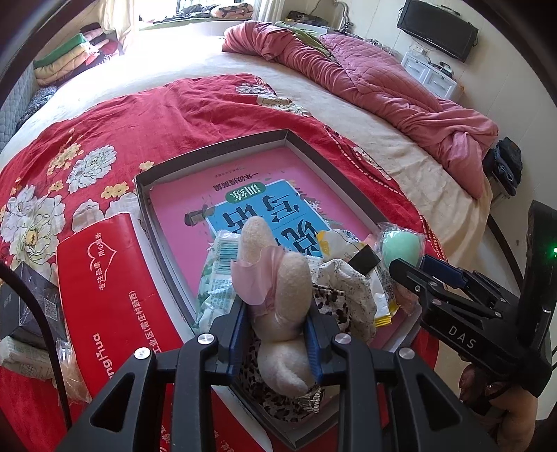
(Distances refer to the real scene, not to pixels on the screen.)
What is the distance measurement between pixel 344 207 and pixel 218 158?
0.175 m

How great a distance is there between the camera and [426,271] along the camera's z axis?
181 mm

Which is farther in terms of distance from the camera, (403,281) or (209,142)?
(209,142)

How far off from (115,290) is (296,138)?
285mm

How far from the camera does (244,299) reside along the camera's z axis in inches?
3.87

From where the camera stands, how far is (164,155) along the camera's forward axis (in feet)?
0.860

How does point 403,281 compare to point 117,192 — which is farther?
point 117,192

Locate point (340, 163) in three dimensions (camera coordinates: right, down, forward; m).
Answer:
(0.101, -0.125, 0.309)

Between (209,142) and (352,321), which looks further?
(209,142)

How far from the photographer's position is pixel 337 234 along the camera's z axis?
0.178 m

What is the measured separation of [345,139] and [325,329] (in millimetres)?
362

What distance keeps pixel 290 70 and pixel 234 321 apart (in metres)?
0.867

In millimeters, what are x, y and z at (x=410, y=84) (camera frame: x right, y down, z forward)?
(458, -543, 467)

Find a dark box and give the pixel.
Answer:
(27, 306)

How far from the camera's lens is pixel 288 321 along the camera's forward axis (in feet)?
0.306

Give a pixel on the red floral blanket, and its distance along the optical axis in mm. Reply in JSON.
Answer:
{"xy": [139, 114], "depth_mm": 315}

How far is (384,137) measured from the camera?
0.417 meters

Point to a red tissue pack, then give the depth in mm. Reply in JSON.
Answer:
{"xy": [100, 289], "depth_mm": 88}

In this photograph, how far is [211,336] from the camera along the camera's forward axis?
0.078m

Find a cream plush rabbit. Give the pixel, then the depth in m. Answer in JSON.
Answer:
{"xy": [278, 296], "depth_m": 0.093}

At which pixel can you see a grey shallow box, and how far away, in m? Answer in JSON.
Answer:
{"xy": [216, 146], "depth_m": 0.242}

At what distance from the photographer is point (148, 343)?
8.3 centimetres
